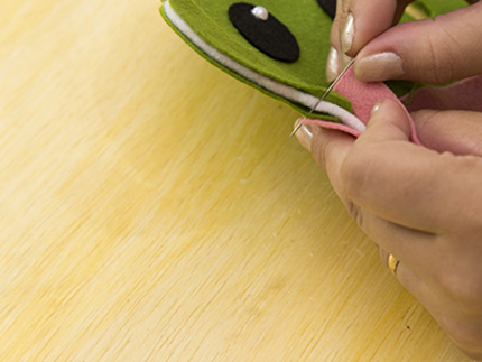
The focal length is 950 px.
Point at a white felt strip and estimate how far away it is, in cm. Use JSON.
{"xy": [259, 77], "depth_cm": 36.4}
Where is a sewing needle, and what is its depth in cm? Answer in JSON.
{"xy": [325, 93], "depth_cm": 36.8}
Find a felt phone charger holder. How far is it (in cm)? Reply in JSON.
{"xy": [288, 29], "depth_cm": 40.8}
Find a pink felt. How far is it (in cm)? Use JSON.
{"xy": [422, 100], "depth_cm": 40.4}
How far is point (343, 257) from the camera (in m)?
0.396
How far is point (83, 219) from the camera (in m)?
0.397
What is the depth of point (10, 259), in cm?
38.7
